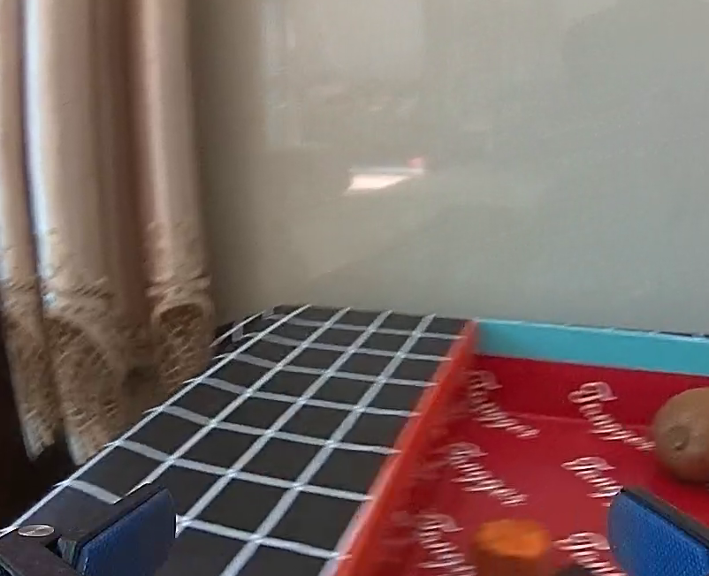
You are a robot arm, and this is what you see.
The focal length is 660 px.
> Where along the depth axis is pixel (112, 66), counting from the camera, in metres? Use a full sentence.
Along the camera's viewing axis, pixel (112, 66) is 0.555 m out.
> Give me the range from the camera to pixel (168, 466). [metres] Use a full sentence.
Pixel (168, 466) appears at a camera distance of 0.333 m.
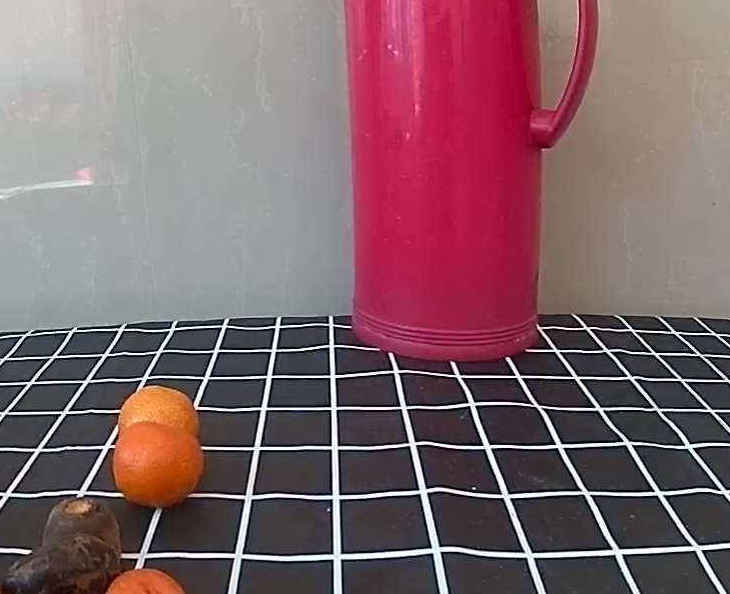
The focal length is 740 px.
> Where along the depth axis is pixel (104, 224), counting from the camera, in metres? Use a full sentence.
Along the camera's viewing axis, pixel (104, 224) is 0.559 m out.
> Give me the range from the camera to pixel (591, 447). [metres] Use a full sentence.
Pixel (591, 447) appears at a camera distance of 0.362 m.
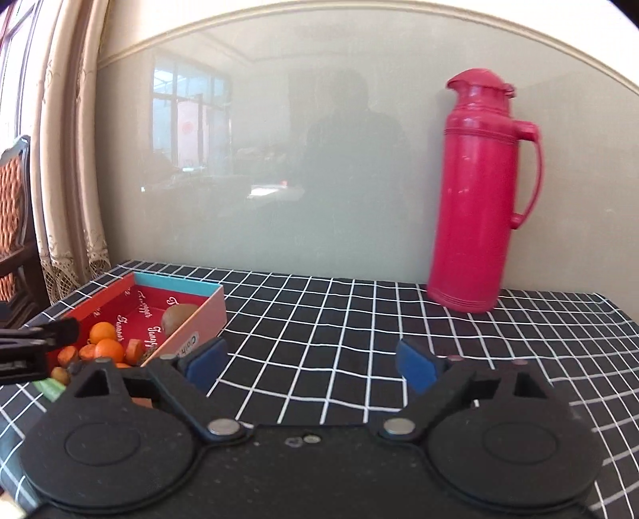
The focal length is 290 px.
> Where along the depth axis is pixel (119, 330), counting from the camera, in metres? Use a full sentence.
Along the camera's viewing axis, pixel (119, 330) is 0.343 m out.
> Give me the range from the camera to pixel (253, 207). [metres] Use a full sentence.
Pixel (253, 207) appears at a camera distance of 0.559 m.
